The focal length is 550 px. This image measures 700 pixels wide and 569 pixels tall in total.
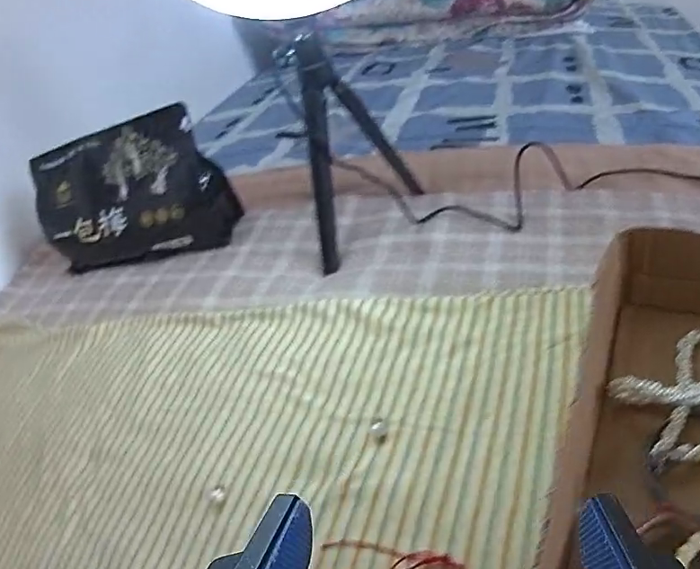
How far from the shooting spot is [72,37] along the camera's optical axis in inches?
29.17

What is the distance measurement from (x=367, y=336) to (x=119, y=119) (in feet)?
2.329

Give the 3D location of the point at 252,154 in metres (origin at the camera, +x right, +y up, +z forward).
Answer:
(-0.141, 0.186, 0.768)

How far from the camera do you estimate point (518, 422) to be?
0.294 metres

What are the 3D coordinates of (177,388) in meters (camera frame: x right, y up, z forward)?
(-0.131, -0.074, 0.396)

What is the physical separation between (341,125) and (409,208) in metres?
0.309

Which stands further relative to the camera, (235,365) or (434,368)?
(235,365)

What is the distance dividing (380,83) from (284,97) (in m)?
0.191

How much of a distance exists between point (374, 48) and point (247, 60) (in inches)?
12.03

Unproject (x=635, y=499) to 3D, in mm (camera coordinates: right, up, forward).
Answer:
(139, -104, 231)

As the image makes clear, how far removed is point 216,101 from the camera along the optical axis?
3.692 feet

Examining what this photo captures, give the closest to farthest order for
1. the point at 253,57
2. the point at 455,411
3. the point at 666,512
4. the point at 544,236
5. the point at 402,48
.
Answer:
1. the point at 666,512
2. the point at 455,411
3. the point at 544,236
4. the point at 402,48
5. the point at 253,57

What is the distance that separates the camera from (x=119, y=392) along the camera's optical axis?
0.411 m

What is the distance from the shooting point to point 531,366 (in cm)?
32.4

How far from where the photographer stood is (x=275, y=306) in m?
0.444

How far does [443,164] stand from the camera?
1.865ft

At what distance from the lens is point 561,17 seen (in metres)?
0.979

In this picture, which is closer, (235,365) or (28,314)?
(235,365)

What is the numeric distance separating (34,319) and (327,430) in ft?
1.350

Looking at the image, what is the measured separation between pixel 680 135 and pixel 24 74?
0.878m

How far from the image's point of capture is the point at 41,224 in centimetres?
57.7

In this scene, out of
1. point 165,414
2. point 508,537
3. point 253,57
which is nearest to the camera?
point 508,537

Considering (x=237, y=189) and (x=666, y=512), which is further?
(x=237, y=189)
